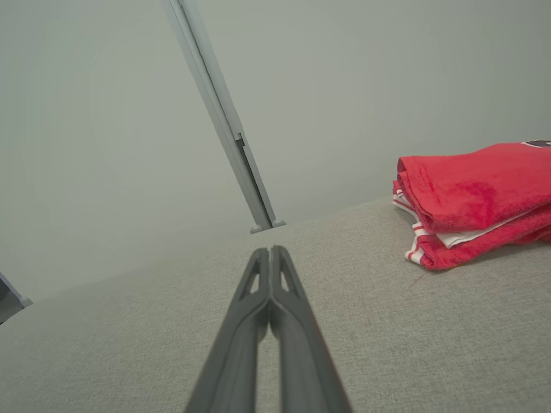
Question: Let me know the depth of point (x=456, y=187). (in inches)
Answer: In this image, the depth of point (x=456, y=187) is roughly 11.5 in.

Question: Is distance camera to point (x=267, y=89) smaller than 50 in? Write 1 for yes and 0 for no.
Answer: 1

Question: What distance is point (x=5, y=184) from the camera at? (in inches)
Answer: Seen from the camera, point (x=5, y=184) lies at a depth of 31.9 in.

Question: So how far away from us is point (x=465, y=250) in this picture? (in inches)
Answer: From the lens, point (x=465, y=250) is about 10.1 in away.

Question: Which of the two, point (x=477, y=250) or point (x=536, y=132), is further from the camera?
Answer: Between point (x=536, y=132) and point (x=477, y=250), the one that lies farther from the camera is point (x=536, y=132).

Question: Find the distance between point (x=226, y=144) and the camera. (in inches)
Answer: From the lens, point (x=226, y=144) is about 30.0 in away.

